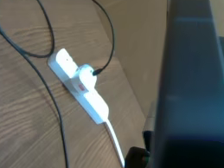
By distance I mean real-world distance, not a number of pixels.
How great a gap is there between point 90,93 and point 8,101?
0.225 metres

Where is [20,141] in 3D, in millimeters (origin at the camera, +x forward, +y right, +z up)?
(502, -146, -94)

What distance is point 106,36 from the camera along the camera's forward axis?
100.4 cm

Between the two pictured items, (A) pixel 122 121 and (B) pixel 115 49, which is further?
(B) pixel 115 49

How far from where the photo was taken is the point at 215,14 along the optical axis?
872 millimetres

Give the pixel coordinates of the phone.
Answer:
[194, 82]

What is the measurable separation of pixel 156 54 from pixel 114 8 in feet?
0.707

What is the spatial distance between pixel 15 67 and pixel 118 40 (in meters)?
0.515

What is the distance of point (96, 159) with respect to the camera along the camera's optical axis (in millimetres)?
673

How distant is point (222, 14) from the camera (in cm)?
86.3

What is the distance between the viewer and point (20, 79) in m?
0.556

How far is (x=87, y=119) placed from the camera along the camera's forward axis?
70.3cm

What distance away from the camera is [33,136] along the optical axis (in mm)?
531

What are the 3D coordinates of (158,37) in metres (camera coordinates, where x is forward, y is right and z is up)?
(0.961, 0.163, 0.161)

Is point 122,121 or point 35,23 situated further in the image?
point 122,121

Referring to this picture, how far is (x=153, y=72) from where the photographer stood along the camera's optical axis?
3.279 feet

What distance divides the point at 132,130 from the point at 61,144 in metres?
0.362

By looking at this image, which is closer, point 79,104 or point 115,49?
point 79,104
